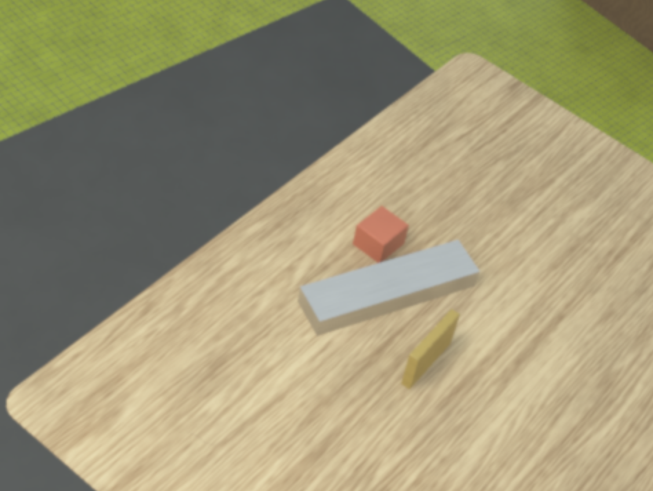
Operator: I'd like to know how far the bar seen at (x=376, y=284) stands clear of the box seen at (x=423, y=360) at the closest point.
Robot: 3.4 centimeters
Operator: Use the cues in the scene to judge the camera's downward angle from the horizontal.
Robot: 48 deg
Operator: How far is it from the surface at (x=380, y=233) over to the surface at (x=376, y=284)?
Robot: 4.4 centimeters
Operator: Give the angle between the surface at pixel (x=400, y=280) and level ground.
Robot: 0 deg
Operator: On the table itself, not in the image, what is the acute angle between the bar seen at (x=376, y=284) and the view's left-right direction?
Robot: 25 deg
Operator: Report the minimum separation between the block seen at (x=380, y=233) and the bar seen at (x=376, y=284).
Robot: 1.0 centimeters
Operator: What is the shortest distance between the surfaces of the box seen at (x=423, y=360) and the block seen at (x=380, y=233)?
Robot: 7.7 centimeters
